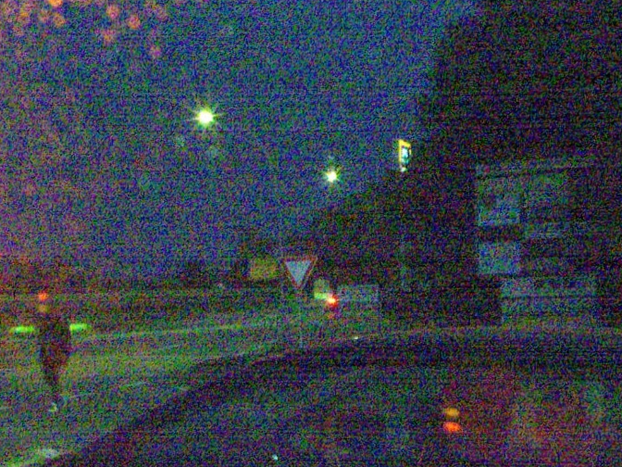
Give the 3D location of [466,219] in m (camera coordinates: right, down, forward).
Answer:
(4.61, -0.35, 28.26)

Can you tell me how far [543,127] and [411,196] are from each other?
392 centimetres

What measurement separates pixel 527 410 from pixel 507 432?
0.47 feet

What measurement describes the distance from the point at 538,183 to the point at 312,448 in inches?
896

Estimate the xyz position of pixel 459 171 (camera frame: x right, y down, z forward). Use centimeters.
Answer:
(435, -171, 2794)

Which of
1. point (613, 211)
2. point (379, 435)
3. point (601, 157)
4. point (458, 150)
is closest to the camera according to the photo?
point (379, 435)

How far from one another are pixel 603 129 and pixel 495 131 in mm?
3053

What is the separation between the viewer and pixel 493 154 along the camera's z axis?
83.5 ft

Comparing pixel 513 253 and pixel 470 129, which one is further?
pixel 470 129

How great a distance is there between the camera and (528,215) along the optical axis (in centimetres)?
3130

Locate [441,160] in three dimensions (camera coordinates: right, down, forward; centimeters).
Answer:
(373, -199, 2733)

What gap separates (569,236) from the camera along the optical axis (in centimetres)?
2533

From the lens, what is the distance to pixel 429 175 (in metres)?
27.0

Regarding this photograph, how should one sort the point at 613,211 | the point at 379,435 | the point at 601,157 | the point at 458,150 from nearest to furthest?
the point at 379,435, the point at 613,211, the point at 601,157, the point at 458,150

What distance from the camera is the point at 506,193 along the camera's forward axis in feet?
85.3

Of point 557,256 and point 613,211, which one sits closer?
point 613,211

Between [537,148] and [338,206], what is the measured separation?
30.3 m

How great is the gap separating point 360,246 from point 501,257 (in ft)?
93.1

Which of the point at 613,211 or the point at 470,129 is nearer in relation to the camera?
the point at 613,211

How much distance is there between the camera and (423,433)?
268 centimetres

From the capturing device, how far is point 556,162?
25.6 meters

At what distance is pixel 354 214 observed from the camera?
5517 centimetres

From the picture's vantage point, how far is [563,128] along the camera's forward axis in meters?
25.9
